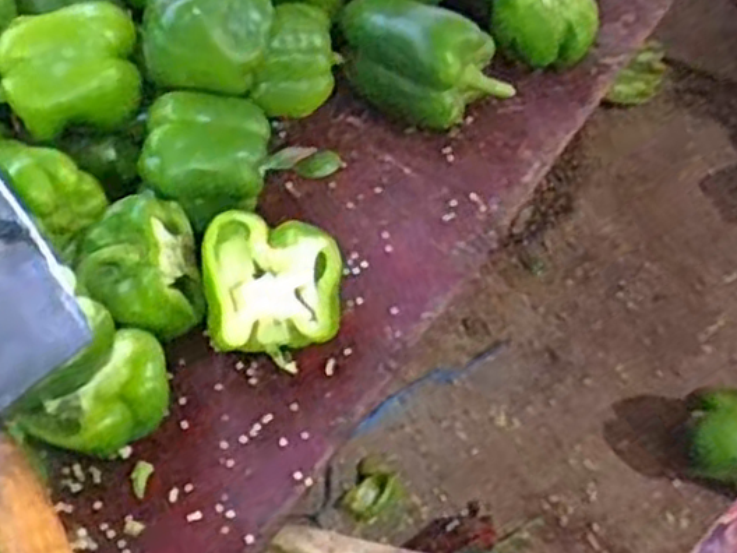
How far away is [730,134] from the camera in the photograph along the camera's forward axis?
1.24 metres

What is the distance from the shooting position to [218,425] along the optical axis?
0.60 m

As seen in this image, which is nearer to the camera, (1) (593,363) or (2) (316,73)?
(2) (316,73)

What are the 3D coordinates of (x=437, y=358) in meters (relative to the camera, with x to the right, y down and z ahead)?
(0.071, 0.084, 0.982)

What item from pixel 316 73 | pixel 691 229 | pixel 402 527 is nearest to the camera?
pixel 316 73

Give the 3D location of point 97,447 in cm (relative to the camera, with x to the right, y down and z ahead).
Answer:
(-15.8, 9.9, 54.8)

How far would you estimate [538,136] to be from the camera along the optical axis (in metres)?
0.75

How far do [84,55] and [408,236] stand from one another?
0.26 m

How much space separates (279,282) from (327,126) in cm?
20.3

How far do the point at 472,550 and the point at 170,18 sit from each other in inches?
20.00

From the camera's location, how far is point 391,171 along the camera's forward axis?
722 mm

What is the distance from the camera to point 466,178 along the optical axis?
715 millimetres

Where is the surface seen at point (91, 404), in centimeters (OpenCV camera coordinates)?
(-16.0, 7.4, 54.3)

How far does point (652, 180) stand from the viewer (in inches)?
45.80

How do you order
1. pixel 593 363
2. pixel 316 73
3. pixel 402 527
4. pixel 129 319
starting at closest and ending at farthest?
pixel 129 319, pixel 316 73, pixel 402 527, pixel 593 363

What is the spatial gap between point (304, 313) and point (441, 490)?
0.36 m

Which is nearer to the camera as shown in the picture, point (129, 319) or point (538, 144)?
point (129, 319)

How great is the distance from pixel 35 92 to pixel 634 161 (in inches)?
30.78

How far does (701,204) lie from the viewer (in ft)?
3.75

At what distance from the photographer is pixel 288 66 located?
2.387ft

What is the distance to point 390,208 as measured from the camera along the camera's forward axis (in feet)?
2.29

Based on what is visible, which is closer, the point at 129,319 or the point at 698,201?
the point at 129,319

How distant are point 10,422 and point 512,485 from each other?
0.51 meters
